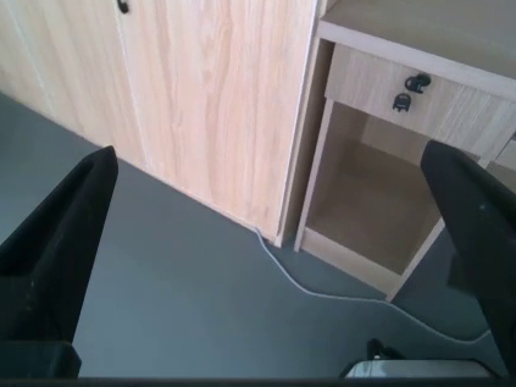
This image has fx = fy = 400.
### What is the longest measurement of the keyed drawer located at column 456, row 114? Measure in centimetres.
It's about 27.5 centimetres long.

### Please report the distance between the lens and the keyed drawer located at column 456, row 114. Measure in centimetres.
Roughly 59.2 centimetres.

